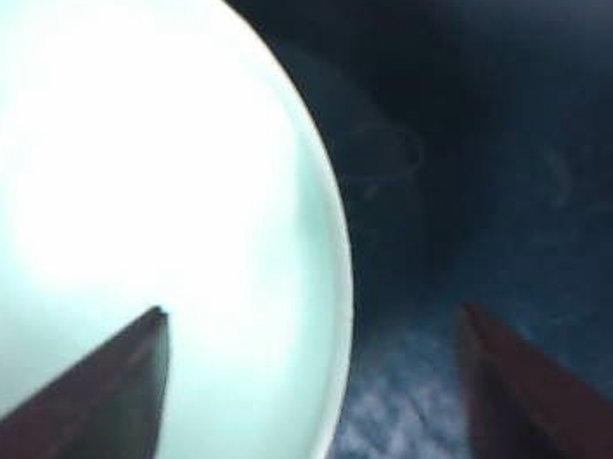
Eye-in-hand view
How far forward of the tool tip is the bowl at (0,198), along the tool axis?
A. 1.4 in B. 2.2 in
B
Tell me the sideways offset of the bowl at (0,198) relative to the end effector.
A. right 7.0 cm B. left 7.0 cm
B
